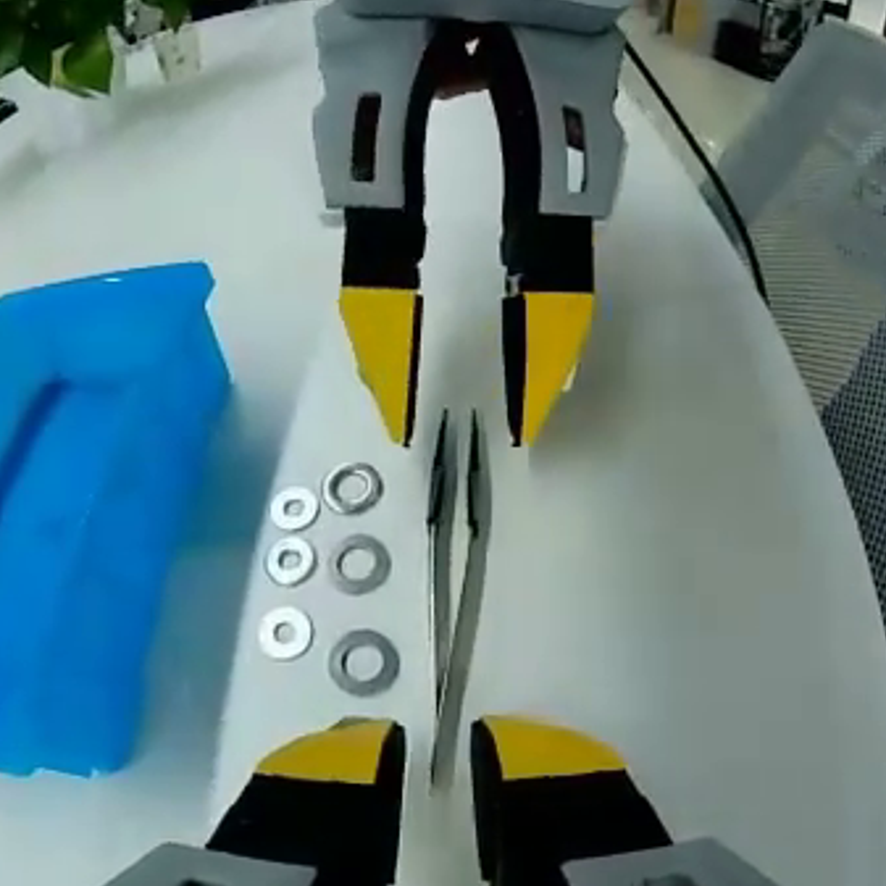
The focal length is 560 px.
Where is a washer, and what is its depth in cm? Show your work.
Position in the image: (356, 640)
Edges: (329, 663), (398, 663)
Apparent size = 398 − 329 = 69 px
Physical size ≈ 1.9 cm
Depth = focal length × physical size / apparent size = 560 × 1.9 / 69 = 15.4 cm
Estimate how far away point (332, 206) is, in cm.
13.4
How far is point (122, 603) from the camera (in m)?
0.13
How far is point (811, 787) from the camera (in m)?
0.11
